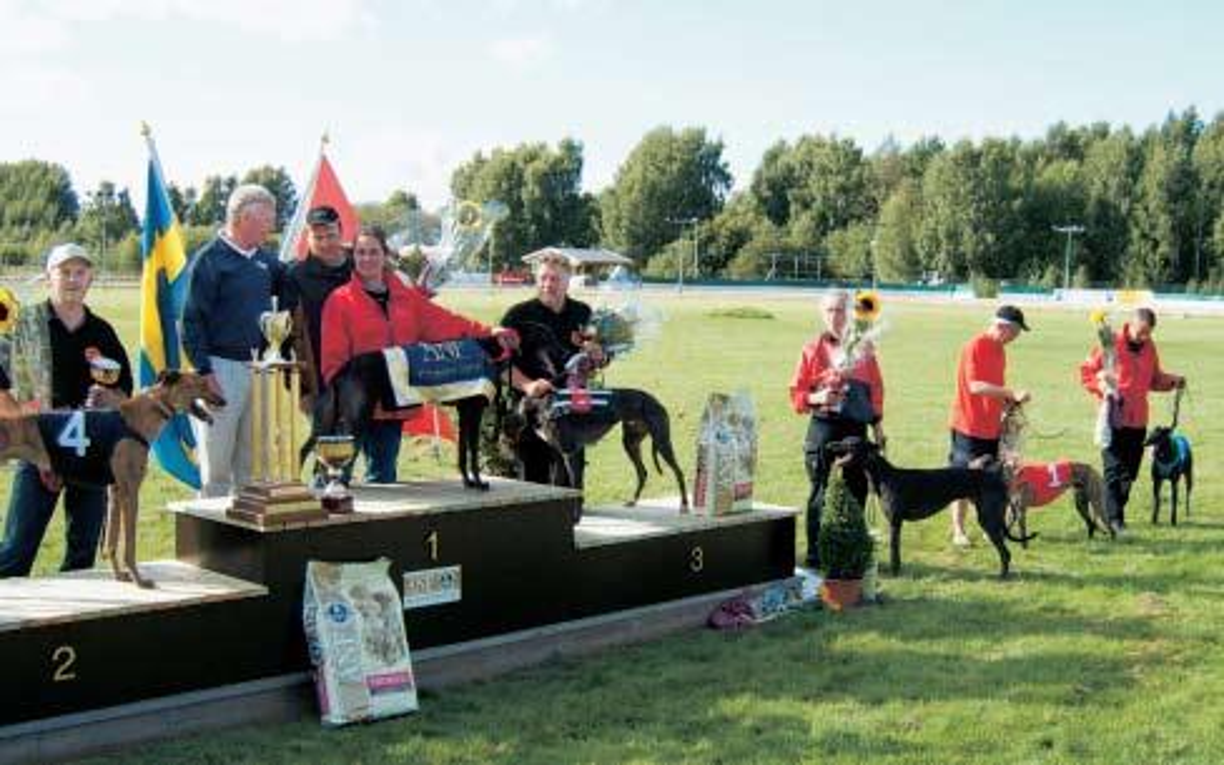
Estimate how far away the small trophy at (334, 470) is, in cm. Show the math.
Opposite edges: (337, 435), (332, 513)
Actual size ≈ 34.3 cm
Apparent size = √((337 - 332)² + (513 - 435)²) = 78 px
Focal length ≈ 1290 px
Distance from the camera = focal length · actual size / apparent size = 1290 · 34.3 / 78 = 567.3 cm
